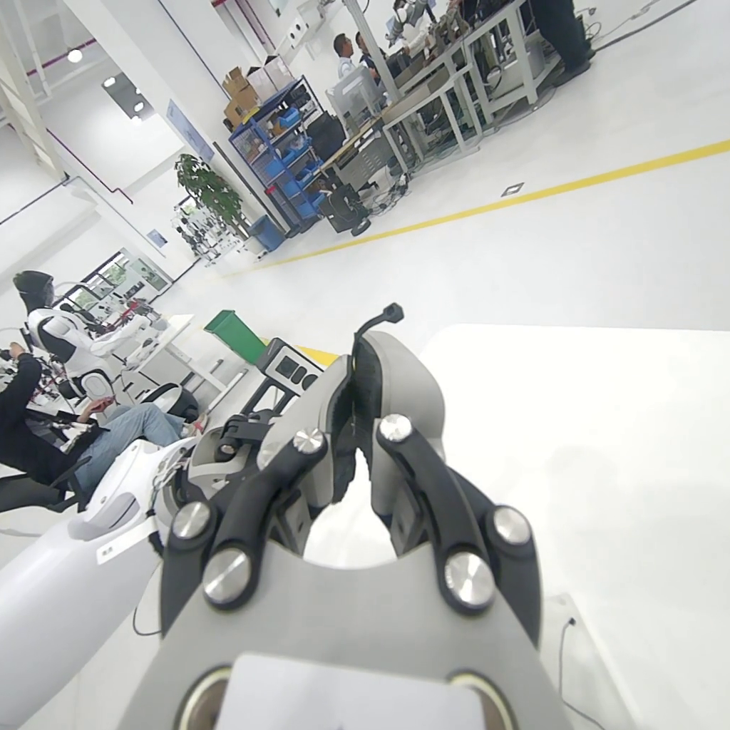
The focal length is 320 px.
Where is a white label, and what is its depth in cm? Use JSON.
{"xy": [281, 704], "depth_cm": 4.4}
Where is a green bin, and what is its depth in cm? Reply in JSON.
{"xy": [227, 325], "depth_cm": 246.9}
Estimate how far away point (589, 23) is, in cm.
319.3
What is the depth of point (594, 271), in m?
1.354
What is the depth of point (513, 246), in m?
1.790
